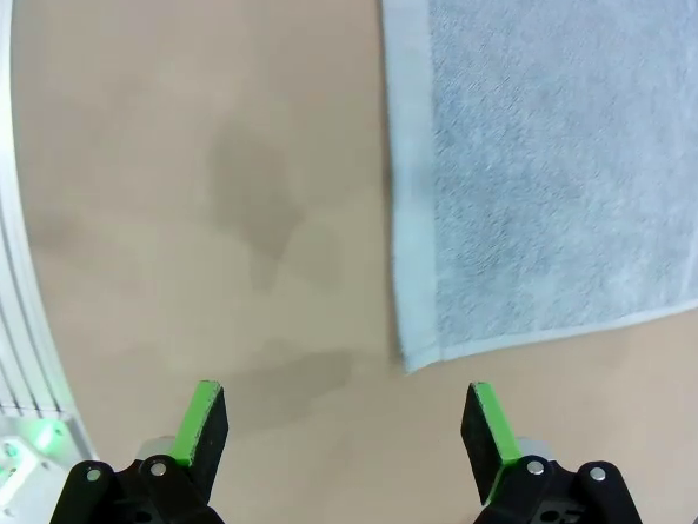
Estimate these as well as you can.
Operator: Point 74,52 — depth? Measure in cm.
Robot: 13.6 centimeters
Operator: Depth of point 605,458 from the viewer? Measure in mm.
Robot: 241 millimeters
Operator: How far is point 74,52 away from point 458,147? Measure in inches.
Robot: 6.6 inches
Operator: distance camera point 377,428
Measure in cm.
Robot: 20.5 centimeters
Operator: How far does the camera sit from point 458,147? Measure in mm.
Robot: 166 millimeters
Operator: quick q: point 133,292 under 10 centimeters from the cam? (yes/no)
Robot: no
